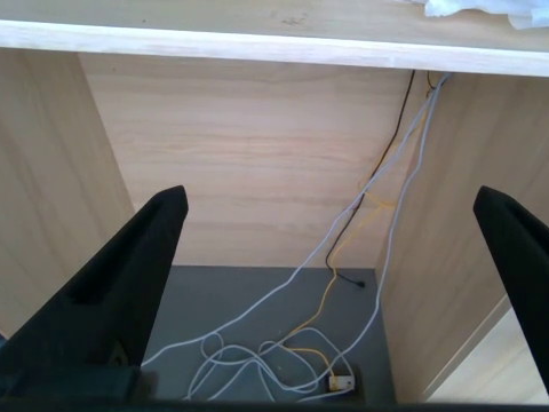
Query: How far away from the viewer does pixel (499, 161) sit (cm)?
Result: Pixel (499, 161) sits about 56.3 cm away.
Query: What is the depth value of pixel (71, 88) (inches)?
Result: Depth: 30.5 in.
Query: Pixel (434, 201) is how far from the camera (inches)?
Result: Around 31.0 in.
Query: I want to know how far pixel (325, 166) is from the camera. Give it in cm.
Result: The camera is 96.1 cm from pixel (325, 166).
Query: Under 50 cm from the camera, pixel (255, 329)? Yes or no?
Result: No
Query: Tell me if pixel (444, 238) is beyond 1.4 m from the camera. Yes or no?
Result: No
